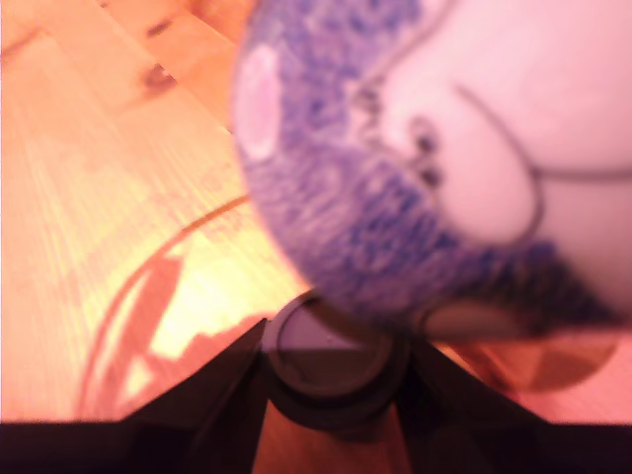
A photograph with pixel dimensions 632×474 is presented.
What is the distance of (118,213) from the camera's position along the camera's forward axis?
0.699 feet

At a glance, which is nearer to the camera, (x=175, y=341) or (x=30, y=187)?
(x=175, y=341)

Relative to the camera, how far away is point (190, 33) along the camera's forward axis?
1.059 ft

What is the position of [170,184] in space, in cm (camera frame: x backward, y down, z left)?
(-22.1, -2.6, 7.4)

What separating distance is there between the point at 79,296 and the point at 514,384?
0.166 m

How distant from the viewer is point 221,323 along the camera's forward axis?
16.7cm

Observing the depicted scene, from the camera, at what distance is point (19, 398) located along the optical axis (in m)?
0.159

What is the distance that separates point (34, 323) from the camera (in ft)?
0.588

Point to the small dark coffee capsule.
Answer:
(327, 362)

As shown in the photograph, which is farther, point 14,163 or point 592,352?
point 14,163

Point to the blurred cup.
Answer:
(425, 148)

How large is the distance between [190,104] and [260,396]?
7.96 inches

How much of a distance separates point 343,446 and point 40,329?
5.00 inches

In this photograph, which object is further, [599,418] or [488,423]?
[599,418]

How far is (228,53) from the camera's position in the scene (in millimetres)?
295

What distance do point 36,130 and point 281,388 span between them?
0.836 feet

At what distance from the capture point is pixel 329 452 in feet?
0.434

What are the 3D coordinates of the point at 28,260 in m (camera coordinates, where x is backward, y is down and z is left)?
(-0.202, 0.010, 0.132)

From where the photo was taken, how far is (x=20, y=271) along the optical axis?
199 mm
